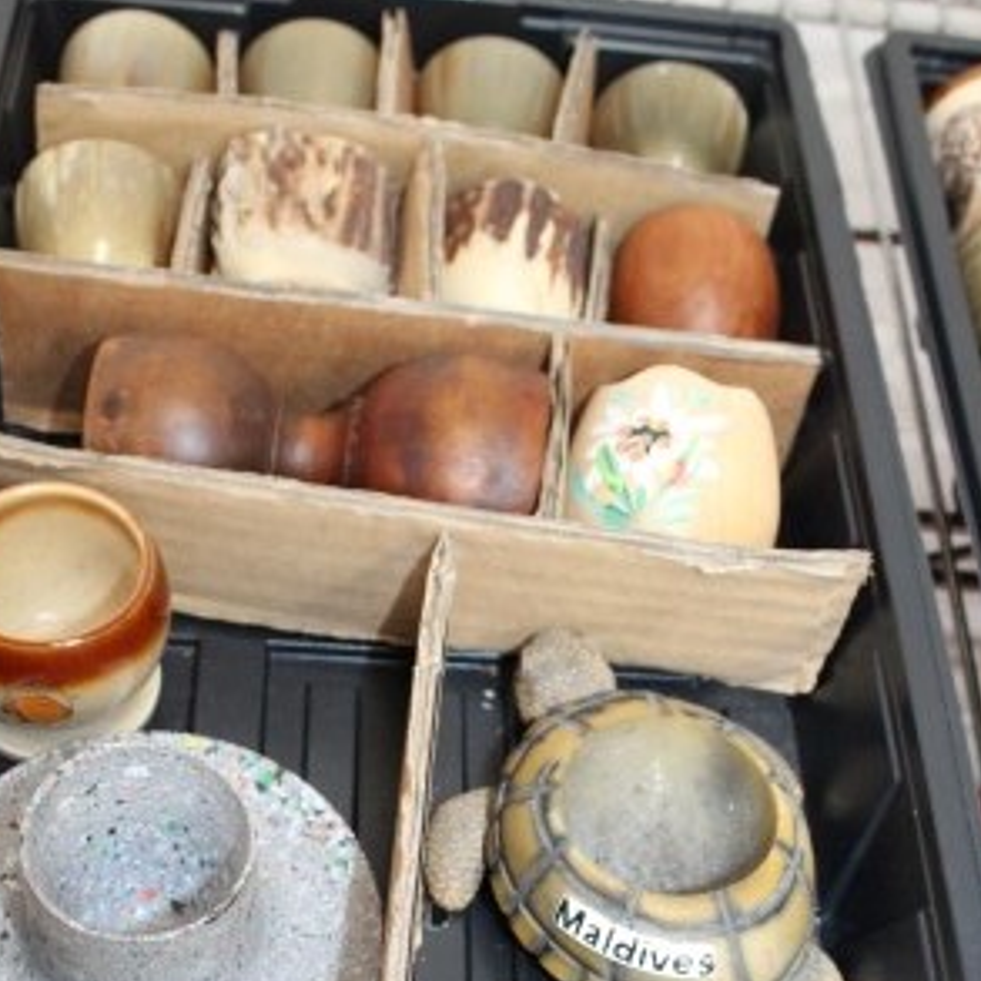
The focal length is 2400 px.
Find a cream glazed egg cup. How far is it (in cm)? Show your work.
Pixel: (51, 617)
Opposite edges: (35, 483), (65, 741)
Apparent span = sqrt((65 - 35)^2 + (741 - 483)^2) = 260 px
Actual span: about 5.7 cm
Distance from the camera = focal length * actual span / apparent span = 2400 * 5.7 / 260 = 52.6 cm
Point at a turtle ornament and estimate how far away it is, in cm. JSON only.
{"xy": [647, 875], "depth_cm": 51.9}
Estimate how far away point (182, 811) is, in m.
0.499
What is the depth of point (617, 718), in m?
0.523
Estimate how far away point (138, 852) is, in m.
0.504
